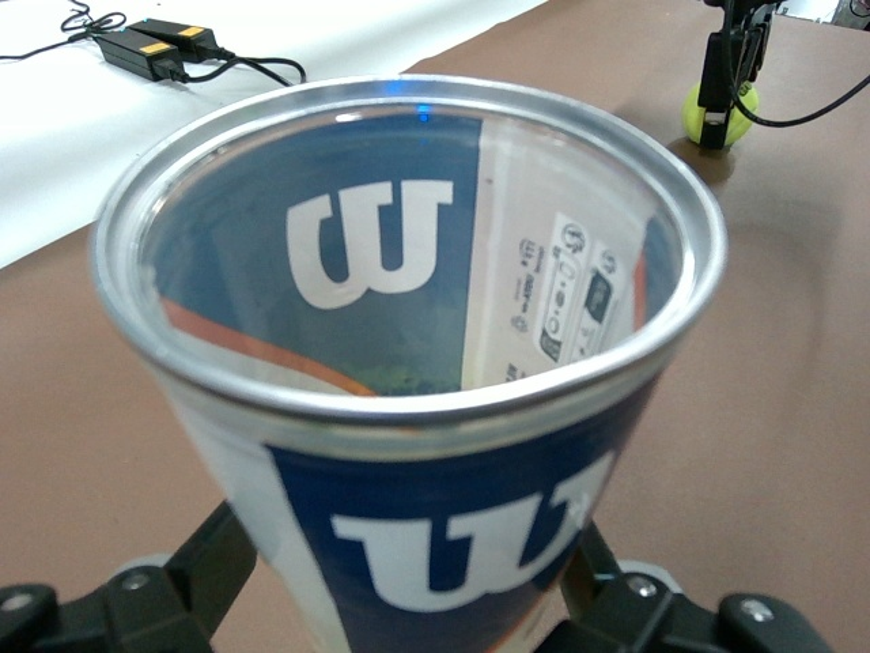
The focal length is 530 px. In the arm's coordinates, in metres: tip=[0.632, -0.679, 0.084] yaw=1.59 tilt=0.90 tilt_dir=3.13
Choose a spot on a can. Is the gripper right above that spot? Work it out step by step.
Can: at (407, 355)
Going straight down, the gripper lands at: (409, 618)
Error right in the image ≈ 0.001 m
Error up in the image ≈ 0.027 m
Image right, in the arm's axes = (cos(yaw), sin(yaw)) = (cos(1.59), sin(1.59)) = (-0.019, 1.000)
Image up, in the arm's axes = (-sin(yaw), cos(yaw)) = (-1.000, -0.019)
Move = error right * image right + error up * image up = 0.001 * (-0.019, 1.000) + 0.027 * (-1.000, -0.019) = (-0.027, 0.000) m
Goal = tip + move = (0.632, -0.679) + (-0.027, 0.000) = (0.605, -0.679) m
Length of the move = sqrt((-0.027)^2 + 0.000^2) = 0.027 m
Lined up (within 0.02 m)? 0.027 >= 0.02, so no
